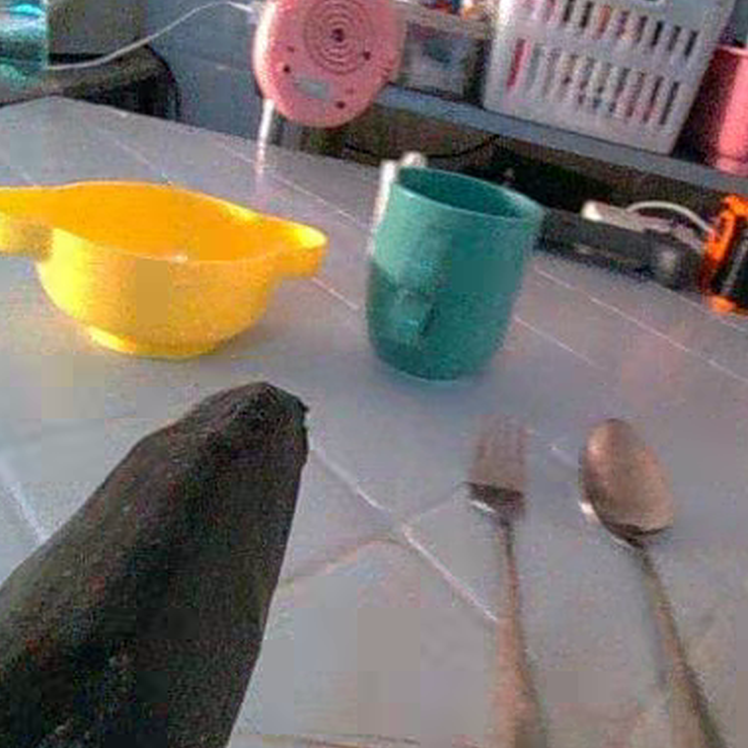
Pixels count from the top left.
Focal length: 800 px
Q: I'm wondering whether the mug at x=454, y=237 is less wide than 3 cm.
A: No.
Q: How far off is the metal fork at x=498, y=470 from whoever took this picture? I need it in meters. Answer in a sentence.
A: The metal fork at x=498, y=470 sits 0.339 m from the camera.
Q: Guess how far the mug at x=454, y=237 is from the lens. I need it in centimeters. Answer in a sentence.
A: In camera coordinates, the mug at x=454, y=237 has a depth of 35.1 cm.
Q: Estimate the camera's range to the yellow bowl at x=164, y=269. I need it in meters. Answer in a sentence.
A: Looking through the camera, the yellow bowl at x=164, y=269 is about 0.311 m away.
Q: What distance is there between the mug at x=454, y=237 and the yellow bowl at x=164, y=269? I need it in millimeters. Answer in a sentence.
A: The distance separating the mug at x=454, y=237 and the yellow bowl at x=164, y=269 is roughly 120 mm.
